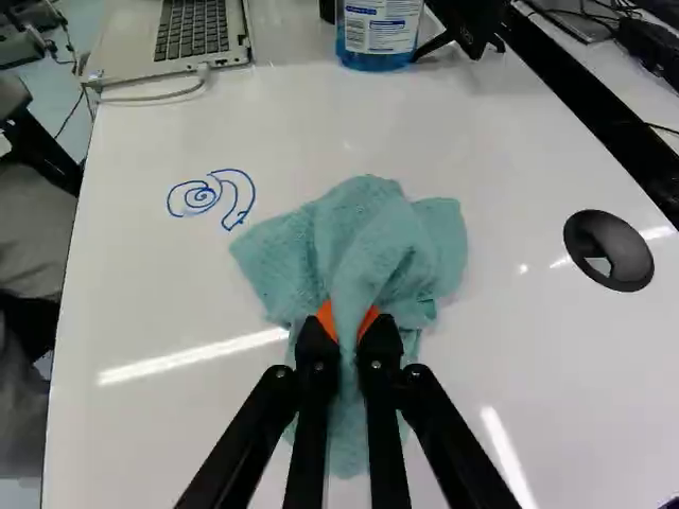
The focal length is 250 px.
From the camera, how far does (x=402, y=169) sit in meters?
0.279

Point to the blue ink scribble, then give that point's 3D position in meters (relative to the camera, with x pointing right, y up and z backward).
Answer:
[202,196], at (-0.149, 0.069, -0.256)

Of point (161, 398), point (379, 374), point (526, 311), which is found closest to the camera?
point (379, 374)

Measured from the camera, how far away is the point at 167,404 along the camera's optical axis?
179 mm

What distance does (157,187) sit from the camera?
25.7 centimetres

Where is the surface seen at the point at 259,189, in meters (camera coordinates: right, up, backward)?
(-0.093, 0.078, -0.262)

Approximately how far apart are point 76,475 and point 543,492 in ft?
1.021

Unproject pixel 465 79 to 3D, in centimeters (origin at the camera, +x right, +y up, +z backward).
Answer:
(16.2, 25.9, -35.0)

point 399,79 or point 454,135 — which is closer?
point 454,135

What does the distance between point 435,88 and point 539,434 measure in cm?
39.5

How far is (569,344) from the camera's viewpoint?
20.5cm

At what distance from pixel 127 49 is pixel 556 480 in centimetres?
65.4

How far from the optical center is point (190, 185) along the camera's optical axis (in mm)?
261

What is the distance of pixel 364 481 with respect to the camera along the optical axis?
0.541ft

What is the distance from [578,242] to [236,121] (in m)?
0.394

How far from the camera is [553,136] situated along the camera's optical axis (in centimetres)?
30.7

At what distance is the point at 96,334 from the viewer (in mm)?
195

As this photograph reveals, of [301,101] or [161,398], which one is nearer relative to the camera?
[161,398]
